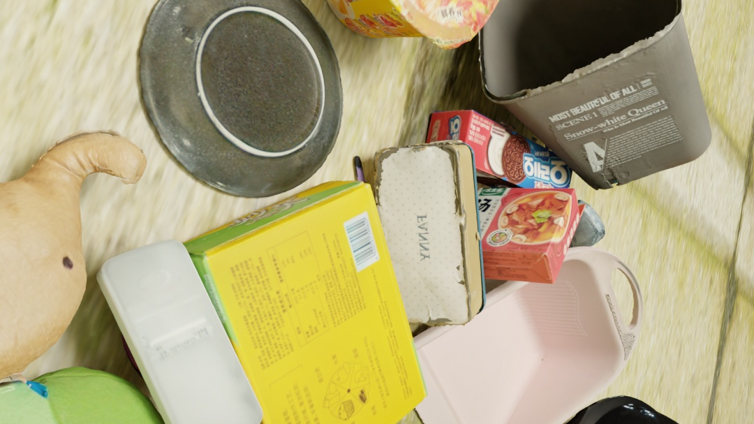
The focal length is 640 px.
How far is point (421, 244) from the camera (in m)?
0.57
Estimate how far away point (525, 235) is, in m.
0.65
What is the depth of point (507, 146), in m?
0.69
